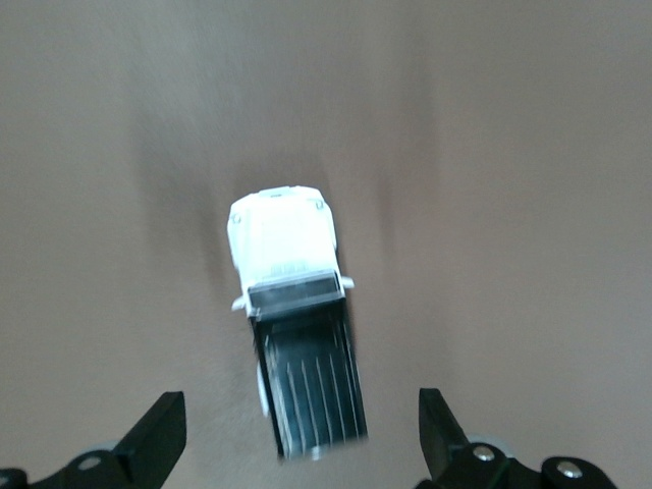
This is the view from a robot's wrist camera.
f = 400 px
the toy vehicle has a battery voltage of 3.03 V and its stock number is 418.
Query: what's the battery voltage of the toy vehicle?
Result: 3.03 V
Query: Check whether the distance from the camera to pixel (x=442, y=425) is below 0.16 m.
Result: Yes.
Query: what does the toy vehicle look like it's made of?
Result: probably hard plastic or metal
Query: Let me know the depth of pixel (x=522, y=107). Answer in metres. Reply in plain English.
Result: Looks like 0.234 m.
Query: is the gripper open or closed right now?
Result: the gripper is open.
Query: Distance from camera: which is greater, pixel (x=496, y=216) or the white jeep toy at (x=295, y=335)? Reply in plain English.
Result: Farther: pixel (x=496, y=216)
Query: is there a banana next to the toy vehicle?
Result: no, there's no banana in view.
